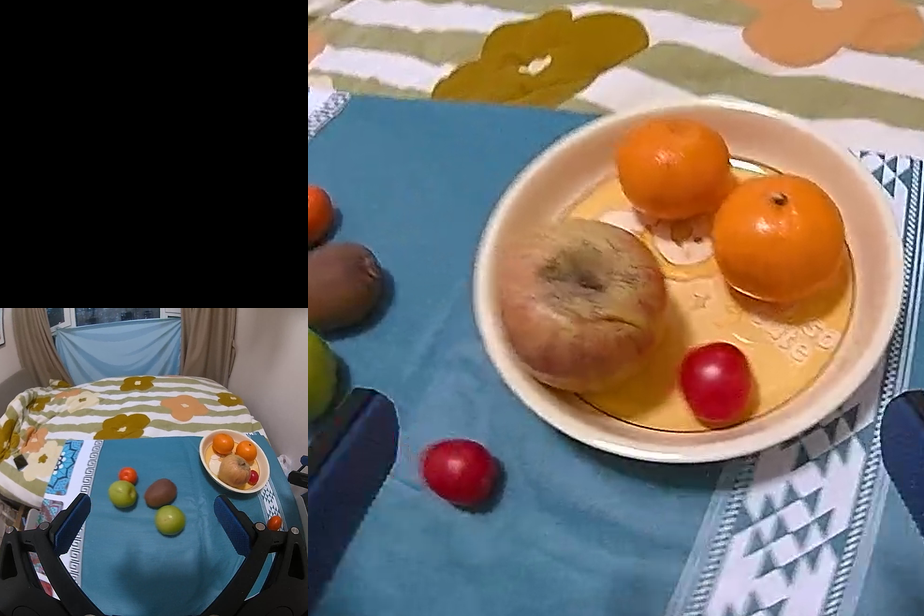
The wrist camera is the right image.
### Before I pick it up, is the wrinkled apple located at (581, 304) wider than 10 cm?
No.

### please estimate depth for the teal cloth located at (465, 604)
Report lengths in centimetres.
Roughly 20.5 cm.

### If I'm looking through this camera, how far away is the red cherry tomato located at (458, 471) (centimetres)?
Roughly 22.2 cm.

